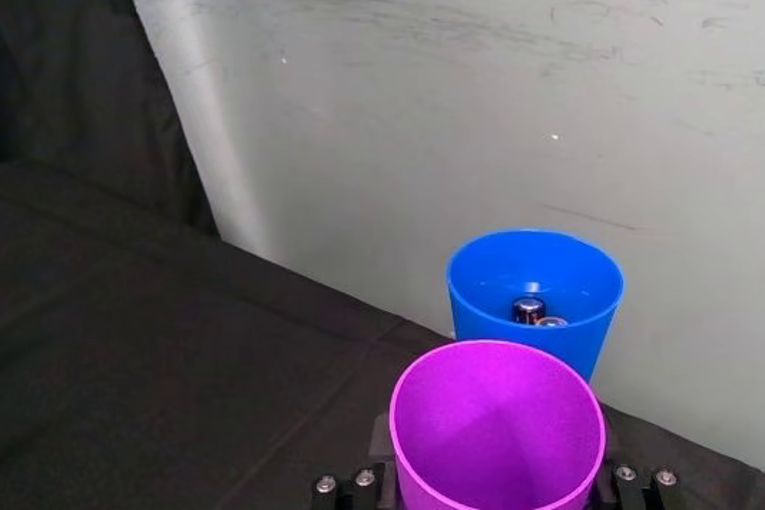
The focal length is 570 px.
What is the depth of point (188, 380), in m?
0.402
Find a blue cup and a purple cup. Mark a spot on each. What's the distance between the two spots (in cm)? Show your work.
Blue cup: pixel (497, 268), depth ≈ 23.2 cm
Purple cup: pixel (484, 447), depth ≈ 15.9 cm
Gap in the image plane ≈ 4.9 cm
Depth gap = 23.2 - 15.9 = 7.3 cm
Straight-line distance = sqrt(gap in the image plane^2 + depth gap^2) = sqrt(4.9^2 + 7.3^2) = 8.8 cm
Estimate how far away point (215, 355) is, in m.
0.421
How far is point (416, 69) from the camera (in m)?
0.684
